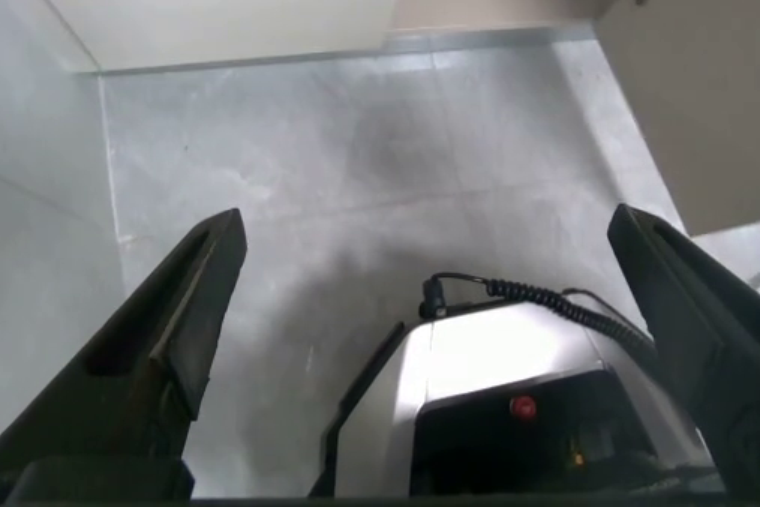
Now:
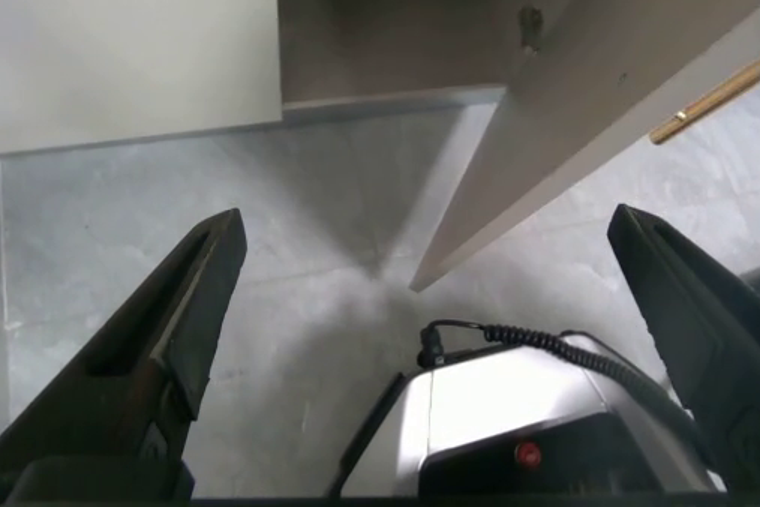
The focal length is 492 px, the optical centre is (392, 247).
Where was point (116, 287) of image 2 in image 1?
[216, 208]
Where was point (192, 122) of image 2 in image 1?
[300, 45]
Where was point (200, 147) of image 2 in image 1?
[291, 73]
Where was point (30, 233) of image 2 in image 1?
[134, 152]
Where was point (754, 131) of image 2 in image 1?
out of view
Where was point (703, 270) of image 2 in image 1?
on the gripper
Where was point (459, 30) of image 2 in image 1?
out of view
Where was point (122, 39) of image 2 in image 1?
out of view
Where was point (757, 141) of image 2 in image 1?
out of view
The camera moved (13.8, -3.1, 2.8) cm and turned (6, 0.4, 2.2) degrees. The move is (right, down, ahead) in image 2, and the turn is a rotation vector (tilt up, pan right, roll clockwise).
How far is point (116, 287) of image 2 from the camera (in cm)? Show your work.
Same point in image 1: (216, 208)
Lens distortion: small
Without the rotation = (216, 208) rotated by (-6, -0.4, -2.2) degrees = (212, 266)
Parallax in x = 212 - 116 = 96 px
Pixels from centre = 212 - 392 = -180 px
Depth = (focal length * move right - pixels from centre * move ahead) / parallax = (492 * 13.8 - (-180) * 2.8) / 96 = (6789.6 - (-504)) / 96 = 7293.6 / 96 = 76.0 cm
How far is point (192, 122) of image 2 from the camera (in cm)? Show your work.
Same point in image 1: (300, 45)
Lens distortion: small
Without the rotation = (300, 45) rotated by (-6, -0.4, -2.2) degrees = (293, 106)
Parallax in x = 293 - 192 = 101 px
Pixels from centre = 293 - 392 = -99 px
Depth = (focal length * move right - pixels from centre * move ahead) / parallax = (492 * 13.8 - (-99) * 2.8) / 101 = (6789.6 - (-277.2)) / 101 = 7066.8 / 101 = 70.0 cm
